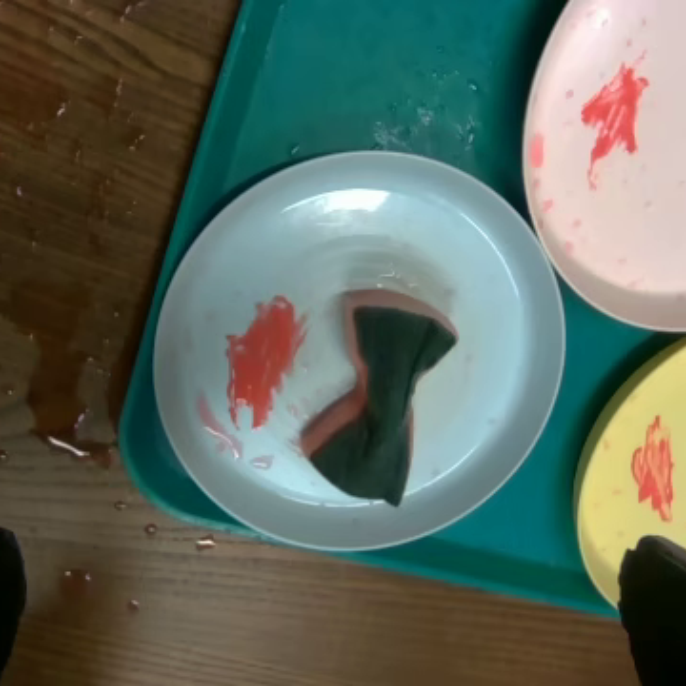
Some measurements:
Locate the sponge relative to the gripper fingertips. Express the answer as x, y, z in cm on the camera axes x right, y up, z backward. (3.4, 3.8, -16.9)
